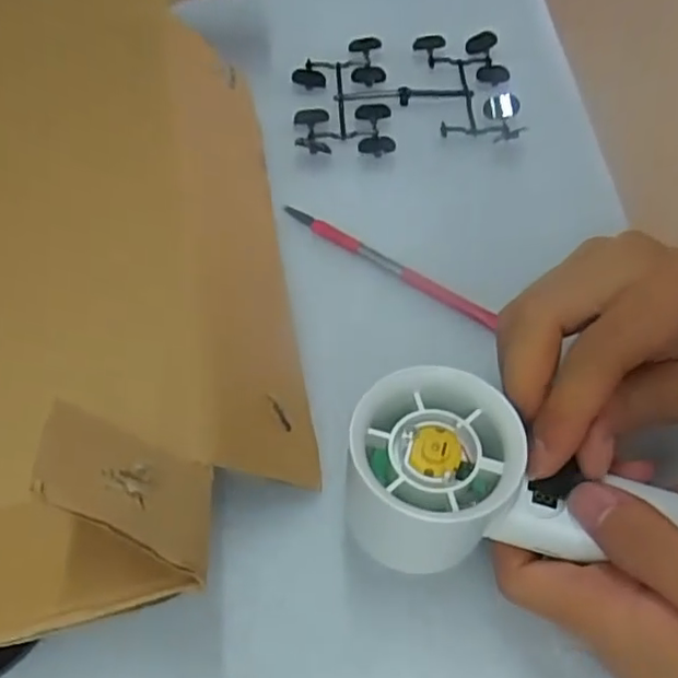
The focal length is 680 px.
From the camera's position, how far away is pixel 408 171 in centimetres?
37.5

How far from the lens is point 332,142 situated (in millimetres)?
383

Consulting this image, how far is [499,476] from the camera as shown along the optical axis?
8.43 inches

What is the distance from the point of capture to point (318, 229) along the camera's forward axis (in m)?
0.349

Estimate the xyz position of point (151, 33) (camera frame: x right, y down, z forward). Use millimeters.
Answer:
(-98, -159, 389)

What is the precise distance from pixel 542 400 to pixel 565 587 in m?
0.060

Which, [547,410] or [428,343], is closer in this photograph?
[547,410]

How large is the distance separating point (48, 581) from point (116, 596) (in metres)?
0.022

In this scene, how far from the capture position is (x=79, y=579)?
0.627 ft

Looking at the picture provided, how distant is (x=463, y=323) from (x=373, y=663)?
0.509ft

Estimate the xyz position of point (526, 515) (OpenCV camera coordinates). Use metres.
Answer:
(0.062, 0.058, 0.214)

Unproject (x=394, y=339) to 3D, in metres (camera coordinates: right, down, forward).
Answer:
(0.026, 0.002, 0.314)

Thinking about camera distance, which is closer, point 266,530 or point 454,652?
point 454,652

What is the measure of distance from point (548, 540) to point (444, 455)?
1.74 inches

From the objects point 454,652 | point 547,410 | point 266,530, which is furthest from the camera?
point 266,530

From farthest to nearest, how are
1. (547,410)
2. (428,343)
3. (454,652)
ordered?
(428,343), (454,652), (547,410)

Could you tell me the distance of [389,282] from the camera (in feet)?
1.086

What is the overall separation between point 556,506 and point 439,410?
0.049 meters

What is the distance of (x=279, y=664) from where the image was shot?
9.23 inches

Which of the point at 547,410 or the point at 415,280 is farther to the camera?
the point at 415,280

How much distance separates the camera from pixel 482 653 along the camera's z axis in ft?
0.773

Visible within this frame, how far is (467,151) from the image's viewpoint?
381 mm

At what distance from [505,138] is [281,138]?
12.3 cm
